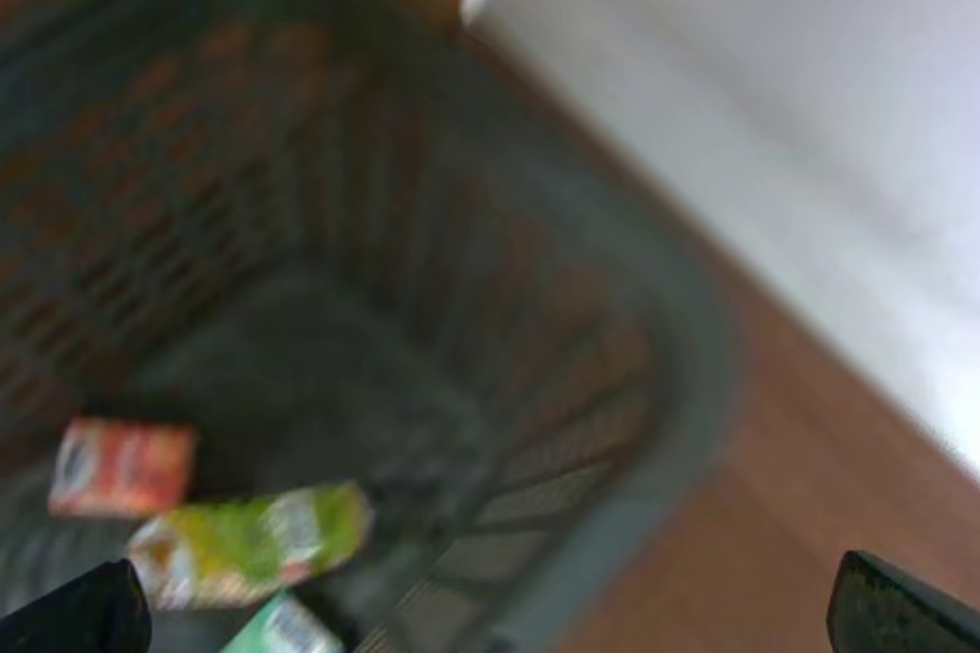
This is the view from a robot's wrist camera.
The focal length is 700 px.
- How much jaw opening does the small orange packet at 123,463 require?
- 0.078 m
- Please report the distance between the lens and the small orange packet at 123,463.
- 0.421 m
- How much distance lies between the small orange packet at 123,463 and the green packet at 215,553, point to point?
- 0.083 m
